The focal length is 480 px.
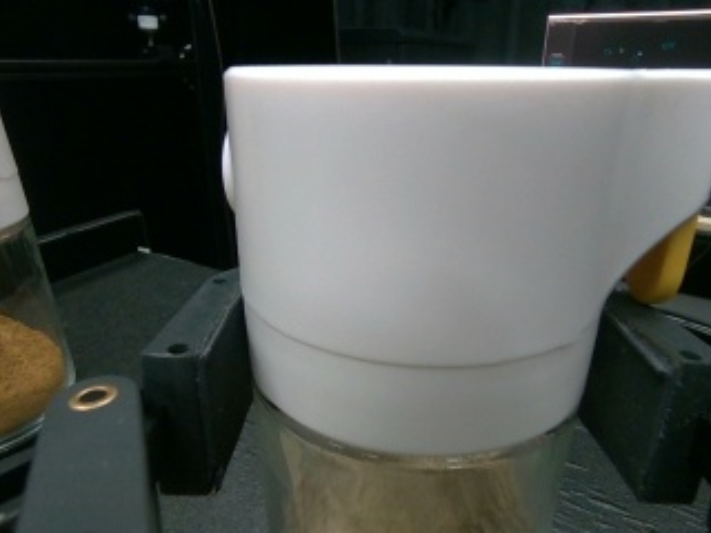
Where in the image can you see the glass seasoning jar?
(472,256)

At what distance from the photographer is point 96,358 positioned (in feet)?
0.748

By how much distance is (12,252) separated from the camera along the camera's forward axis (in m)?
0.151

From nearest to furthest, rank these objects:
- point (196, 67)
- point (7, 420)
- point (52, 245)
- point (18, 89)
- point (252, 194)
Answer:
1. point (252, 194)
2. point (7, 420)
3. point (52, 245)
4. point (18, 89)
5. point (196, 67)

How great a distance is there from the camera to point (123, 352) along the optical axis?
0.233 m

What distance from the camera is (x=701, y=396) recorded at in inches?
2.49

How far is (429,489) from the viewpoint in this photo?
6.5 centimetres

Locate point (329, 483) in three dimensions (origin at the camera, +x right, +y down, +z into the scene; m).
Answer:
(-0.004, 0.030, 0.068)

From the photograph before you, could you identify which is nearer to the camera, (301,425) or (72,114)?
(301,425)

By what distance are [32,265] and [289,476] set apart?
13.5 cm

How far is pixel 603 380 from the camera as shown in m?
0.077

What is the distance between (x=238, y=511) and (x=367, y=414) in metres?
0.111

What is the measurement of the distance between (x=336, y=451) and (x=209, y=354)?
0.022 m

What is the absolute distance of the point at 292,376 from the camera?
0.066 metres

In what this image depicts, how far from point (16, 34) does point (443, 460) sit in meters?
1.117

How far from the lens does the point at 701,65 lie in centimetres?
175.7

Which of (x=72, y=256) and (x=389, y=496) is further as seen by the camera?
(x=72, y=256)

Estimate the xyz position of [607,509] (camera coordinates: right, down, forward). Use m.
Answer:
(0.079, 0.077, 0.150)
